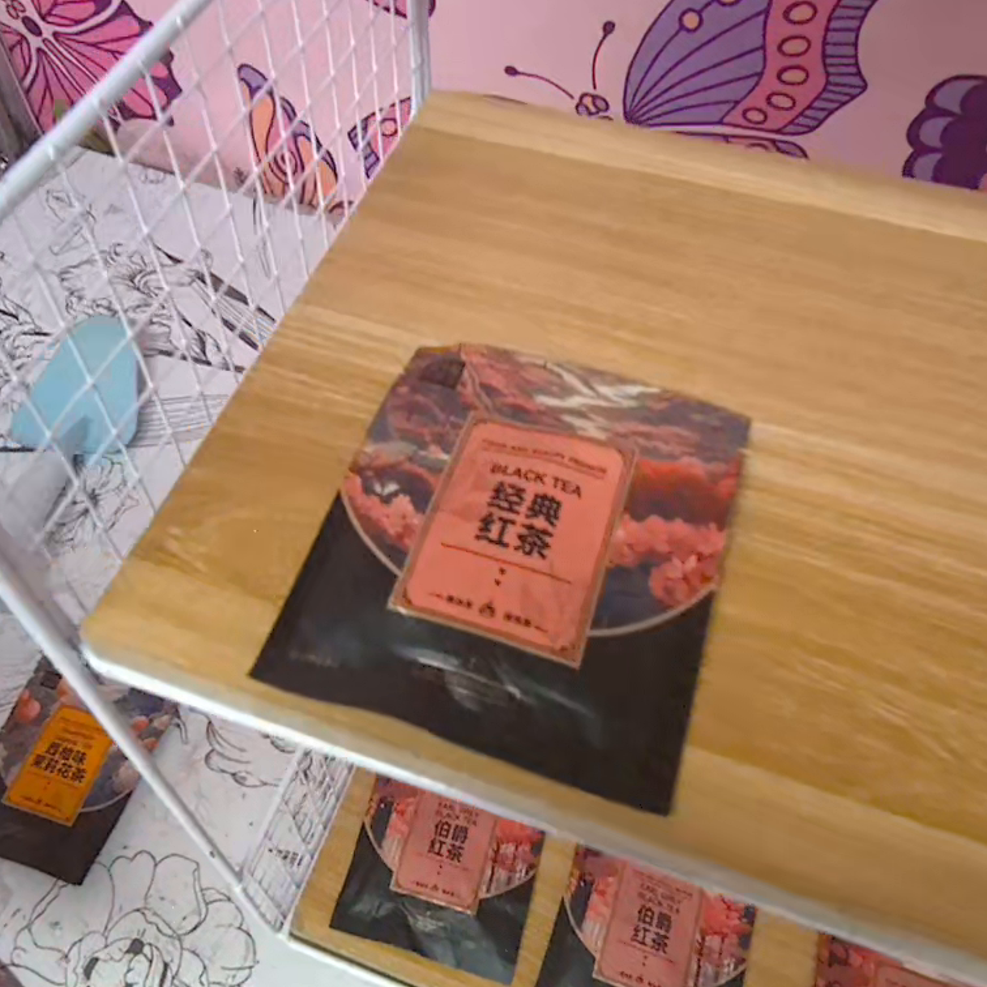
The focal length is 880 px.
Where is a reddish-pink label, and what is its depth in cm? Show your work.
Position in the image: (518, 562)
Edges: (433, 504), (609, 561)
Size in pixels = sqrt((609 - 433)^2 + (561 - 504)^2) = 185 px
True size ≈ 3.8 cm
Depth = focal length * true size / size in pixels = 880 * 3.8 / 185 = 18.1 cm
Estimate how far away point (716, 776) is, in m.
0.152
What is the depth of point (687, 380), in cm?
20.3
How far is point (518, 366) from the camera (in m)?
0.203
